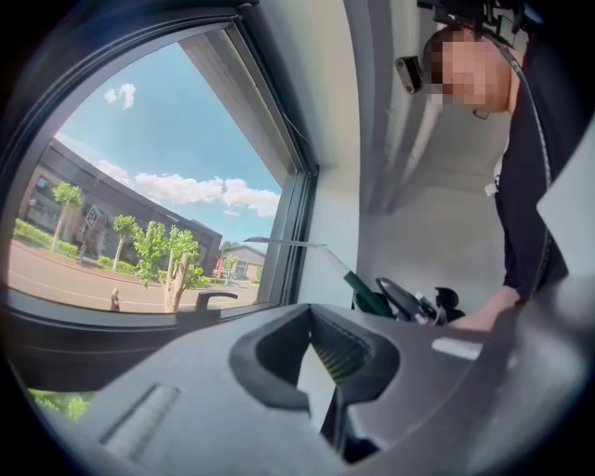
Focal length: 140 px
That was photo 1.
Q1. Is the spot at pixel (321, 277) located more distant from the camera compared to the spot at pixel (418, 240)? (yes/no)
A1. No

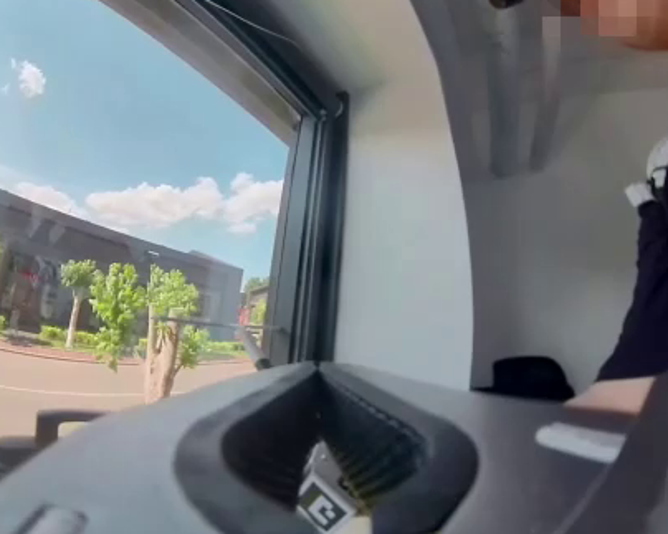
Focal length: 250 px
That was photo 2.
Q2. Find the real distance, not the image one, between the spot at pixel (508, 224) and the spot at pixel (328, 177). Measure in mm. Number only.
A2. 1118

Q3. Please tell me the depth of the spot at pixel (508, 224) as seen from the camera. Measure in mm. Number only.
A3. 1153

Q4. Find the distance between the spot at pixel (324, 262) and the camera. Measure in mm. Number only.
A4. 482

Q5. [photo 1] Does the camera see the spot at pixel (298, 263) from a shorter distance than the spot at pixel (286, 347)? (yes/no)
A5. No

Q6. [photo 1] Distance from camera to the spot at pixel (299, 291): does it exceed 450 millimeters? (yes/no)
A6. Yes

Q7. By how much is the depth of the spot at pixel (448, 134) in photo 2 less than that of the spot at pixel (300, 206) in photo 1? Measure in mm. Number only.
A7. 219

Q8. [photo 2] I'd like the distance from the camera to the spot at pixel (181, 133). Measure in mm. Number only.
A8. 383

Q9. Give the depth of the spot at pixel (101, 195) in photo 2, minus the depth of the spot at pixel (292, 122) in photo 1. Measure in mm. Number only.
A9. -174

